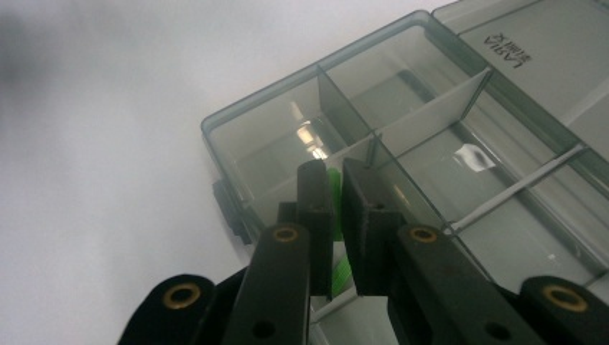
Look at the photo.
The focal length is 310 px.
Input: What is the distance between the spot at pixel (239, 258) and the box at (287, 89), measured point to point, in metres? Round it.
Output: about 0.09 m
Input: What is the distance between the spot at pixel (292, 207) and the spot at pixel (473, 279), measured point to point, in metres? Round it.
Output: about 0.05 m
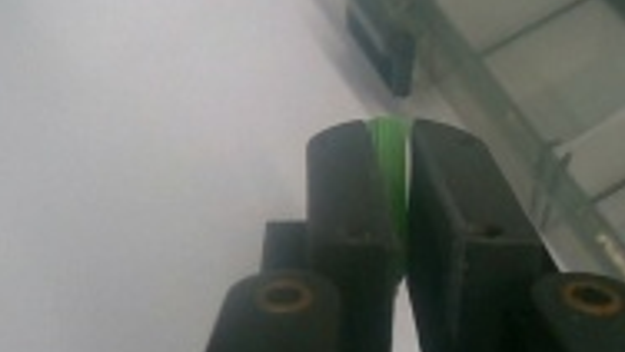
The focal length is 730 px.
Input: What is the distance between the spot at pixel (533, 94) and the spot at pixel (526, 337), measured point to point, in metres? Round it.
Output: about 0.12 m
Input: What is the distance between the spot at pixel (54, 287) and the spot at pixel (593, 280), measured point to point, in metres? Round it.
Output: about 0.15 m
